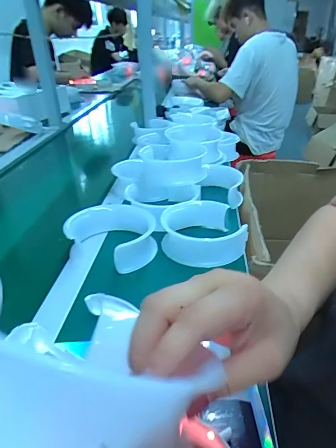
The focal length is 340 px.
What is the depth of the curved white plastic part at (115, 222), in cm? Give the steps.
Opposite edges: (62, 229), (155, 229)
True size ~ 15.9 cm
Size in pixels = 155 - 62 = 93 px
Depth = focal length * true size / size in pixels = 340 * 15.9 / 93 = 58.1 cm
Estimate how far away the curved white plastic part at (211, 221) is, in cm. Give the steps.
Opposite edges: (161, 240), (247, 240)
True size ~ 15.0 cm
Size in pixels = 247 - 161 = 86 px
Depth = focal length * true size / size in pixels = 340 * 15.0 / 86 = 59.3 cm
